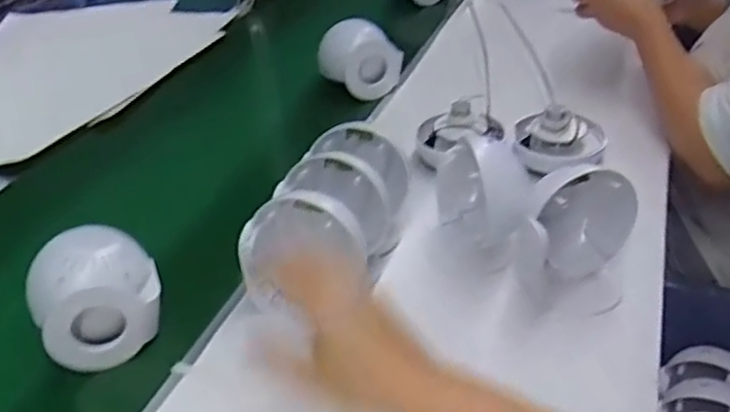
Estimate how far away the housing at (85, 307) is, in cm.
63.2
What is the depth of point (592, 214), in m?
0.612
